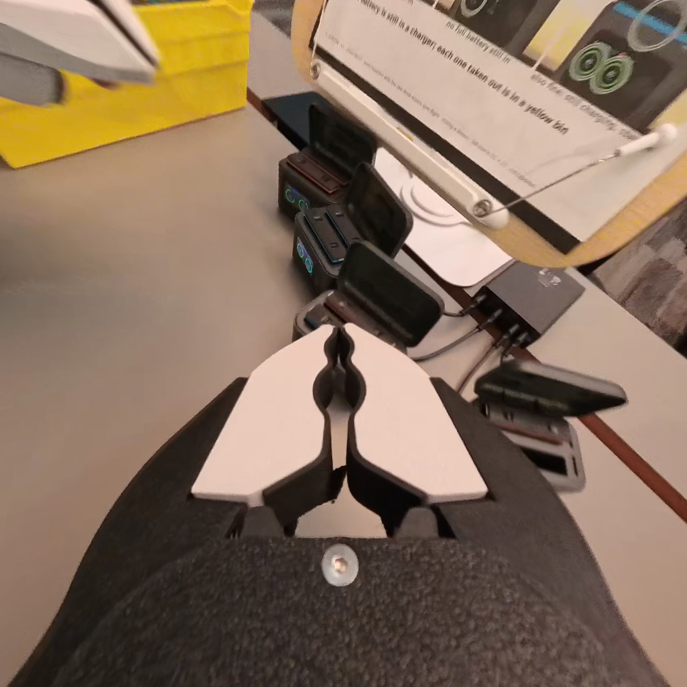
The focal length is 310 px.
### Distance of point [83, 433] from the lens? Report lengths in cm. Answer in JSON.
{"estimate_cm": 19.5}

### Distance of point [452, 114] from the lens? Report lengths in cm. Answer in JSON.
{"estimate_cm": 22.5}

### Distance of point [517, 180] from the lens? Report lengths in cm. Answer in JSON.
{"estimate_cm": 21.1}

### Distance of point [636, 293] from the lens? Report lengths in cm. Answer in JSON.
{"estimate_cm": 156.6}

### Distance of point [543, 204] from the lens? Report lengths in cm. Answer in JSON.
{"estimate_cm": 20.5}

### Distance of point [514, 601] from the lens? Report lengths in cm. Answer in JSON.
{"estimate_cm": 4.5}

